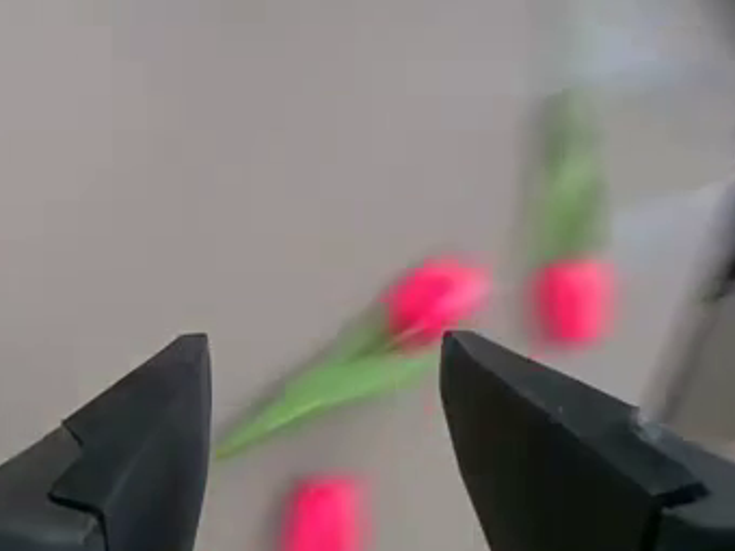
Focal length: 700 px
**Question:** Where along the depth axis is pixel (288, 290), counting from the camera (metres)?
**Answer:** It's about 0.311 m away.

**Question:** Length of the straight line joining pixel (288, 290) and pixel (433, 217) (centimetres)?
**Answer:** roughly 9.7 cm

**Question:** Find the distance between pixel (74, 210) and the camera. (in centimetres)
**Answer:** Depth: 25.4 cm.

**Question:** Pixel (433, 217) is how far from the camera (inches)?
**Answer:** Somewhere near 14.5 in.

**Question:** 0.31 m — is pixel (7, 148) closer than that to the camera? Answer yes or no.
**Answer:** Yes

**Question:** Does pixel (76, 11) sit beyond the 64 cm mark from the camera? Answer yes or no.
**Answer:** No

